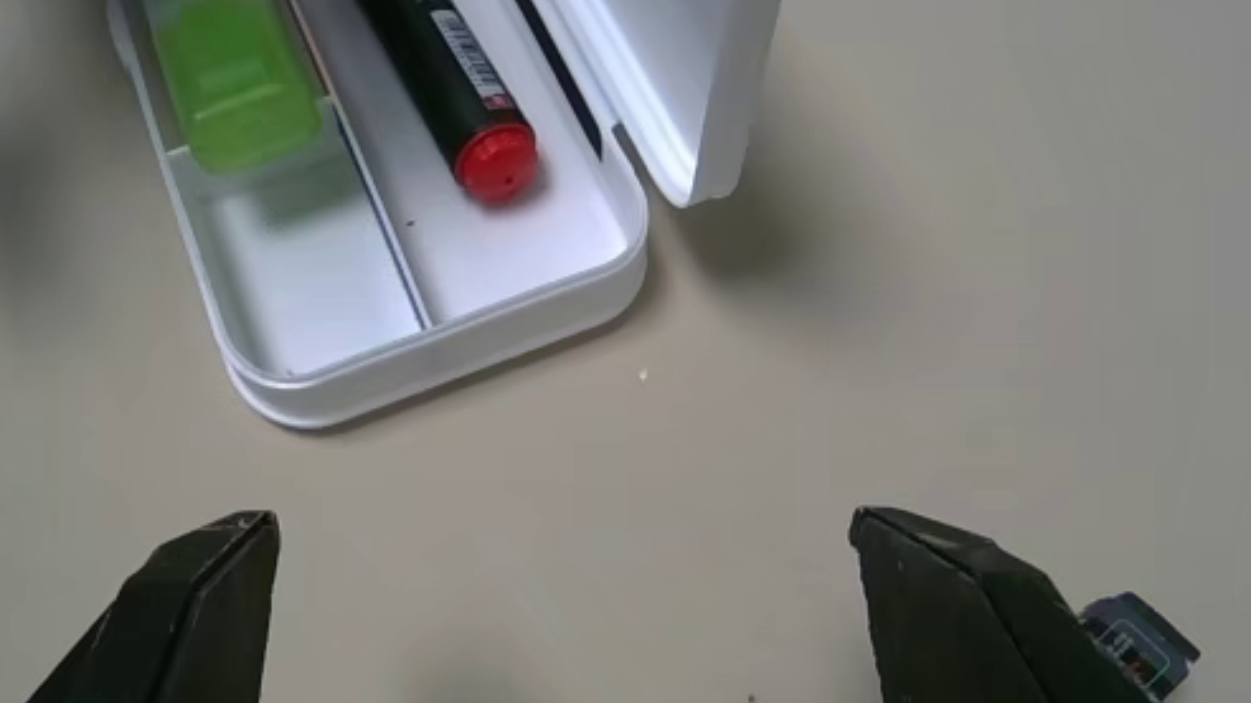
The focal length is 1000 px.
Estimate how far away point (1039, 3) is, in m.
0.219
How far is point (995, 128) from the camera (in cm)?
21.0
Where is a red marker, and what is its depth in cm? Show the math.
Position in the image: (414, 31)
Edge pixels: (388, 53), (459, 14)
Span in pixels = sqrt((459 - 388)**2 + (53 - 14)**2) = 81 px
Actual span ~ 1.7 cm
Distance from the camera = focal length * actual span / span in pixels = 1000 * 1.7 / 81 = 21.0 cm
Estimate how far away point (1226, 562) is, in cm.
17.3
